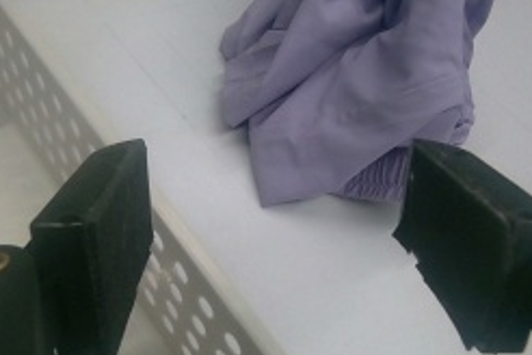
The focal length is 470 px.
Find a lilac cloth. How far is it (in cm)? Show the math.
Pixel: (347, 48)
Opposite edges: (225, 75), (466, 75)
Span in pixels = 466 − 225 = 241 px
Actual span ≈ 14.4 cm
Depth = focal length × actual span / span in pixels = 470 × 14.4 / 241 = 28.1 cm
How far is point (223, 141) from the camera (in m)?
0.293
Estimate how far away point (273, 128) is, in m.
0.273
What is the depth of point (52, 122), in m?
0.204
